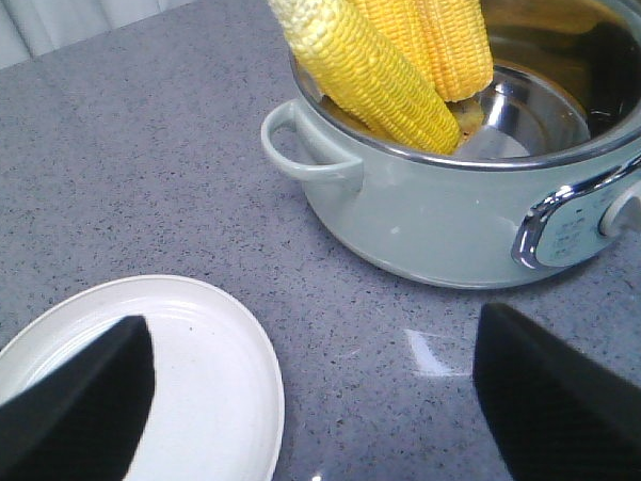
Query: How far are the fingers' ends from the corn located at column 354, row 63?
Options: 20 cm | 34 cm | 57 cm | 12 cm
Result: 20 cm
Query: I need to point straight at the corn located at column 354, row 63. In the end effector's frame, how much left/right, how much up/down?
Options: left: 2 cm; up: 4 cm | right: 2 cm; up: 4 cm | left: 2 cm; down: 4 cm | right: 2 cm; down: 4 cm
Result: right: 2 cm; up: 4 cm
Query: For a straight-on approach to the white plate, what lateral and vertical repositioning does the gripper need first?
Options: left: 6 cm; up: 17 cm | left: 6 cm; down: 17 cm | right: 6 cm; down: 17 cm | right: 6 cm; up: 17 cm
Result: left: 6 cm; down: 17 cm
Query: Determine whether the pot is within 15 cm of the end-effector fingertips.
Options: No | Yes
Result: No
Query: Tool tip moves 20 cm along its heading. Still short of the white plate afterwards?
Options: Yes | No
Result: No
